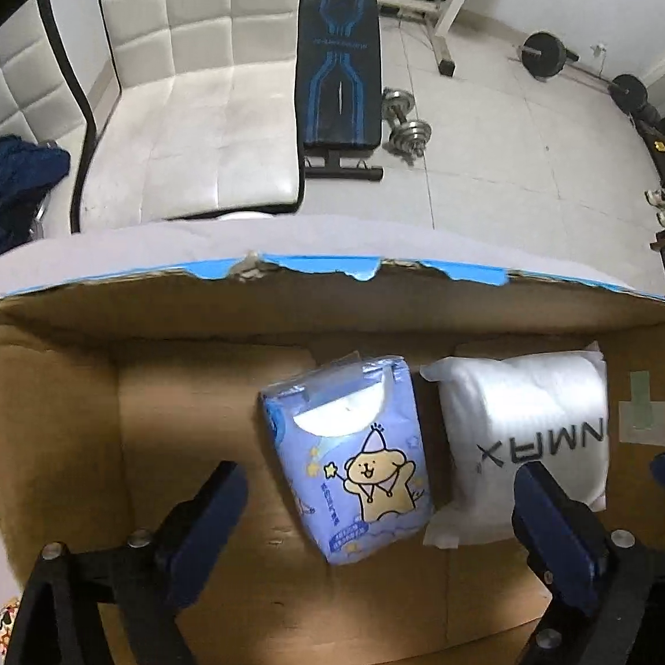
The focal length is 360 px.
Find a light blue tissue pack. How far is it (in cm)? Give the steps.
Location: (342, 423)
Edge pixels: (288, 481), (420, 437)
Apparent span = sqrt((420 - 288)^2 + (481 - 437)^2) = 139 px
Physical span: about 6.8 cm
Depth = focal length * physical span / apparent span = 360 * 6.8 / 139 = 17.6 cm
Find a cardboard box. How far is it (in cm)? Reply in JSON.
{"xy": [117, 386], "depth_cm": 16.2}
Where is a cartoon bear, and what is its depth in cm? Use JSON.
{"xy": [381, 472], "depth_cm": 17.1}
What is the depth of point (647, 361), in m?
0.18
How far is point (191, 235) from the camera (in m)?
0.19
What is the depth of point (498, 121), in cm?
115.2
